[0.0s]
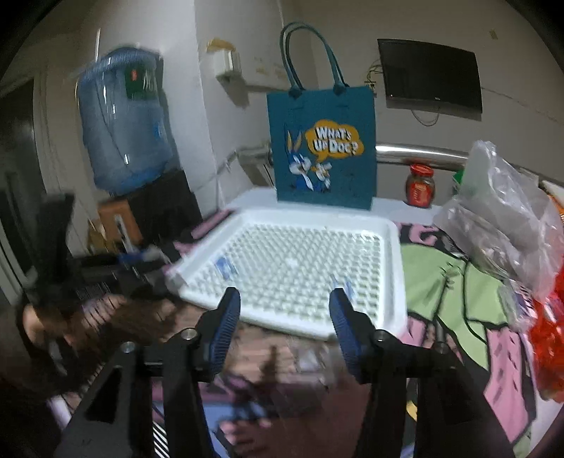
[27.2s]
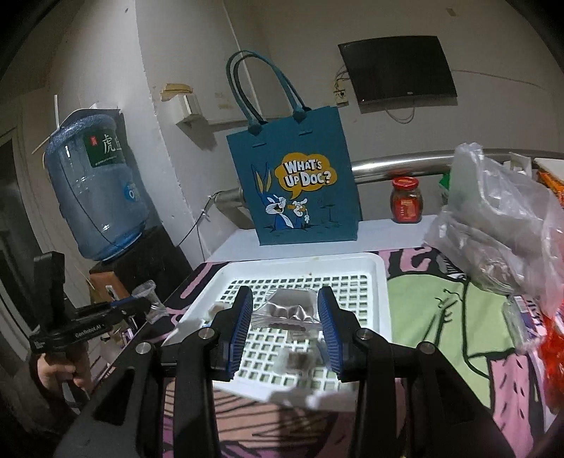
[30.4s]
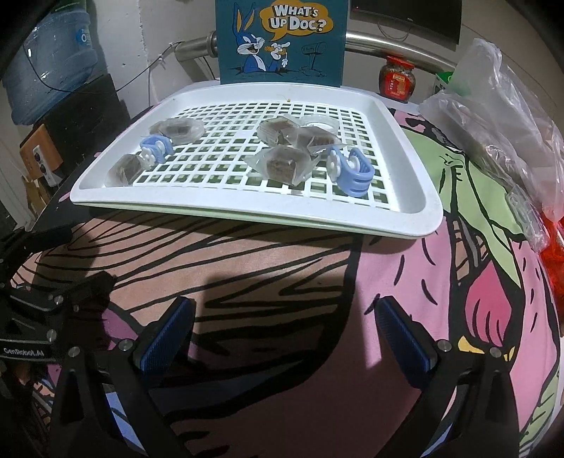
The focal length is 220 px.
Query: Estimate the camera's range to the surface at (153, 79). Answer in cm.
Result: 34.0 centimetres, roughly.
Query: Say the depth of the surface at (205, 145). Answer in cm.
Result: The camera is 19.2 centimetres from the surface at (205, 145).
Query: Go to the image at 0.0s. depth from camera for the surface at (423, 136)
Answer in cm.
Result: The surface at (423, 136) sits about 118.7 centimetres away.
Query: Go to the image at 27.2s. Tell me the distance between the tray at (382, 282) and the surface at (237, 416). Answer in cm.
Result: approx 26.0 centimetres
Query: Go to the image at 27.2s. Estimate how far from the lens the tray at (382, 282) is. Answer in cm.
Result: 27.6 centimetres or so.
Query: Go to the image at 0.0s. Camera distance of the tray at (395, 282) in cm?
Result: About 23.0 centimetres.
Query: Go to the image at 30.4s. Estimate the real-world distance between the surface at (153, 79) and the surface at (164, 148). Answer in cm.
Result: 38.3 centimetres or so.
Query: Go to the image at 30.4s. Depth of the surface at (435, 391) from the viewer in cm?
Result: The camera is 3.9 centimetres from the surface at (435, 391).
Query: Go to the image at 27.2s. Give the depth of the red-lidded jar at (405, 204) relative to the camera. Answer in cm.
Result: It's roughly 42.8 centimetres from the lens.
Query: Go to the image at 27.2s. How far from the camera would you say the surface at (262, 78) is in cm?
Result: 102.7 centimetres or so.
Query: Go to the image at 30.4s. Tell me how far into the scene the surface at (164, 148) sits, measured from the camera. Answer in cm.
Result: Depth: 17.5 centimetres.
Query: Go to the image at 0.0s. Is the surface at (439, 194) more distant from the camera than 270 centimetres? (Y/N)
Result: N
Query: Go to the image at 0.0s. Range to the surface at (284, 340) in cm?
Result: 22.4 centimetres or so.
